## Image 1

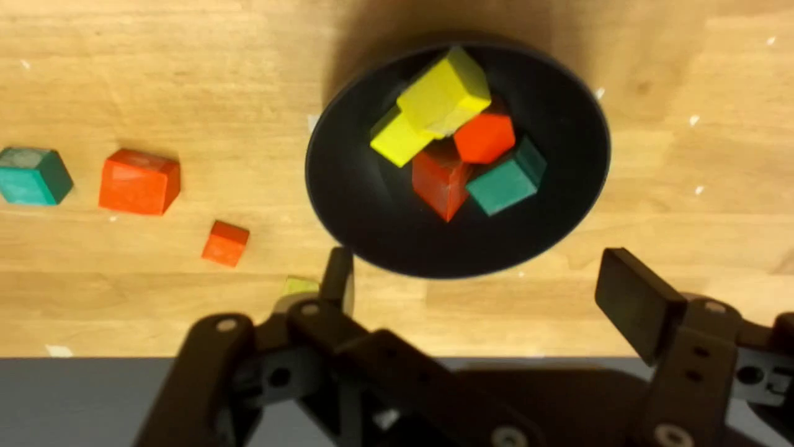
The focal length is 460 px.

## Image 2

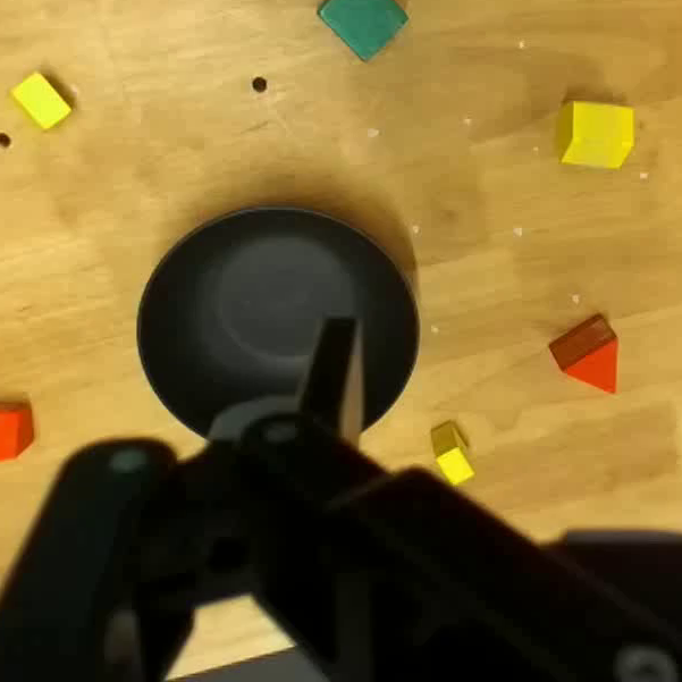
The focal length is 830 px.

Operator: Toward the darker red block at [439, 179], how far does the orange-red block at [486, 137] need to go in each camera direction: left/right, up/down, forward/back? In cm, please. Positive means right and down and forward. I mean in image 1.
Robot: [-2.7, 2.3, 2.0]
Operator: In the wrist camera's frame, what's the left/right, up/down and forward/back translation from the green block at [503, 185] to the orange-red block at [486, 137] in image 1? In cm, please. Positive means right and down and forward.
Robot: [-1.3, -2.7, -1.1]
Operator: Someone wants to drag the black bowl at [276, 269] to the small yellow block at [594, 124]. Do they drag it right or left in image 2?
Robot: right
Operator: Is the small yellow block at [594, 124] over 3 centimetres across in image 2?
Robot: yes
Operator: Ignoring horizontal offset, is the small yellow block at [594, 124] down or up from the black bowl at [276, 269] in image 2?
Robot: up
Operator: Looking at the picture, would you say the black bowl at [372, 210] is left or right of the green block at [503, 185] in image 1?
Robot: left
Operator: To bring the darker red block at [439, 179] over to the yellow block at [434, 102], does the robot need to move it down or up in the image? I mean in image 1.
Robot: up
